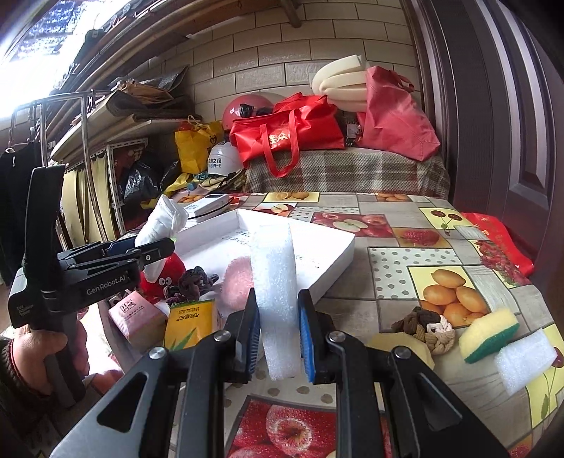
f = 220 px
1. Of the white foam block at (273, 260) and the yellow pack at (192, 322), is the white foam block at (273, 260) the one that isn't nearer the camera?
No
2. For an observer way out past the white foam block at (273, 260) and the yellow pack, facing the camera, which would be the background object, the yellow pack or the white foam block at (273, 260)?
The white foam block
